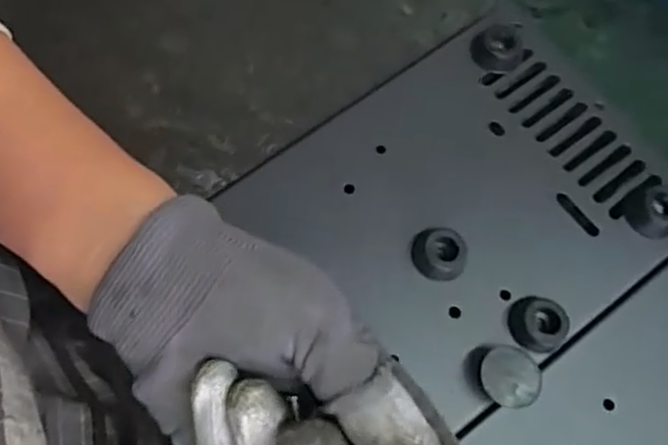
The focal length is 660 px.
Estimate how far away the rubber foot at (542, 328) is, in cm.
29.7
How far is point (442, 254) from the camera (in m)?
0.305
